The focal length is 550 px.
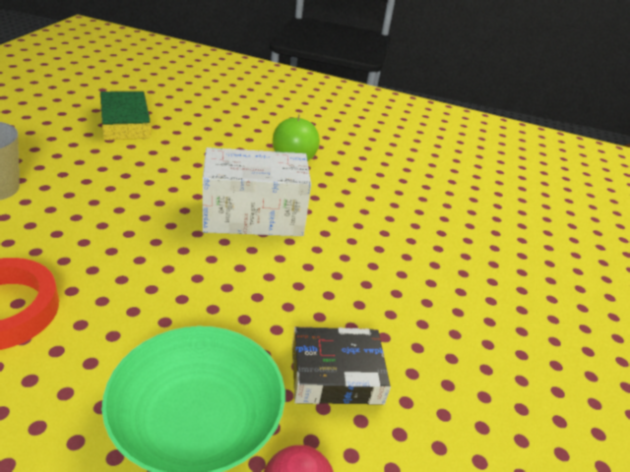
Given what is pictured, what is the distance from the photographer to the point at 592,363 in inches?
23.32

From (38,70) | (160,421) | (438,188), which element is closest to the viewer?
(160,421)

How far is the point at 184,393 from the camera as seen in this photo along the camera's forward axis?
1.622 ft

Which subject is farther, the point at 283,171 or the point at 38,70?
the point at 38,70

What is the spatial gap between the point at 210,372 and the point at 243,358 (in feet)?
0.112

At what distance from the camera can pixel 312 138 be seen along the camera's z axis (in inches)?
31.71

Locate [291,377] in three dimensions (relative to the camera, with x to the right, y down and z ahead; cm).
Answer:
(-2.2, 13.5, 52.9)

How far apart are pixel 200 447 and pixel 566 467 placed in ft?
1.054

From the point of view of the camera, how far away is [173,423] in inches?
18.52

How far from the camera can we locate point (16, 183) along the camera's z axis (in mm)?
691

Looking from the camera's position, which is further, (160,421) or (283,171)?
(283,171)

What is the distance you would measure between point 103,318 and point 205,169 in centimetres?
20.4

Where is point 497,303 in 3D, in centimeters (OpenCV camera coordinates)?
(21.5, 7.9, 64.9)

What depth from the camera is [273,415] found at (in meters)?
0.461

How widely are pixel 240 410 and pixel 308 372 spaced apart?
69mm

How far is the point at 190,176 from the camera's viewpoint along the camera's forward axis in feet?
2.553

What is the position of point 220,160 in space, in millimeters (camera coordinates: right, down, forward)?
(-115, -91, 669)

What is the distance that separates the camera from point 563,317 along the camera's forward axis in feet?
2.115

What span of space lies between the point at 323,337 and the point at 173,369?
0.143m

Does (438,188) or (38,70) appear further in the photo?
(38,70)

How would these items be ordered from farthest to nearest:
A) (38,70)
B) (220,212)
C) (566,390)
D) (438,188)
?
(38,70) → (438,188) → (220,212) → (566,390)

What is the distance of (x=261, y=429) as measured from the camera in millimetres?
459

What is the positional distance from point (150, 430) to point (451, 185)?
57.4 centimetres
